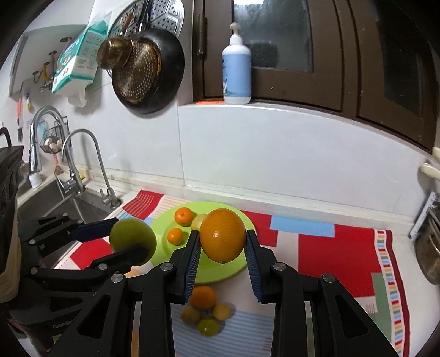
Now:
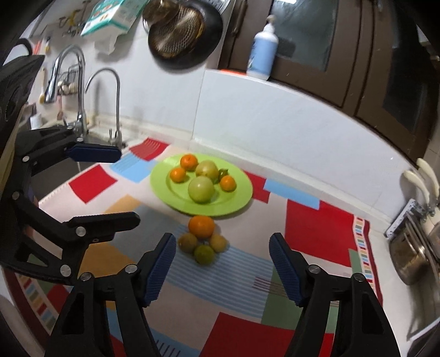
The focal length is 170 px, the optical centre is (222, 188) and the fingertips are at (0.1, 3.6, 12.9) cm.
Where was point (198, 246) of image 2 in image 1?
[201, 320]
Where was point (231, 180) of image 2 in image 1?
[232, 227]
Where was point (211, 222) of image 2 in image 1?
[213, 292]
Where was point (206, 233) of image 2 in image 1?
[209, 304]
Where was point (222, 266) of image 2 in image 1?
[230, 334]
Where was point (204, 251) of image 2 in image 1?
[207, 325]
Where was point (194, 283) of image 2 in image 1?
[203, 353]
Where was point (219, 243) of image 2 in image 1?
[224, 311]
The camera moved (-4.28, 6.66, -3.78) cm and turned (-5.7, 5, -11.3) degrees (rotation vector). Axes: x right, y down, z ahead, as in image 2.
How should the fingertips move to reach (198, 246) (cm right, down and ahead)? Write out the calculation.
In image 1: (201, 320)
Lens distortion: too large to triangulate
Estimated depth: about 21.9 cm
Right of the camera: about -3.3 cm
Down from the camera: about 7.9 cm
From the fingertips = (right, down, depth) - fingertips = (-3.3, 7.9, 21.9) - (0.1, 3.6, 12.9) = (-3.4, 4.3, 9.0) cm
Between the fingers? no
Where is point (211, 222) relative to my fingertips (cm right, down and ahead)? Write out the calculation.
In image 1: (213, 292)
Lens distortion: too large to triangulate
Estimated depth: about 24.8 cm
Right of the camera = (x - centre x) * depth / focal length = (211 - 222) * 24.8 / 170 = -1.6 cm
Down from the camera = (y - centre y) * depth / focal length = (222 - 188) * 24.8 / 170 = 5.0 cm
From the fingertips = (right, down, depth) - fingertips = (-1.6, 5.0, 24.8) - (0.1, 3.6, 12.9) = (-1.7, 1.4, 11.9) cm
Between the fingers? no
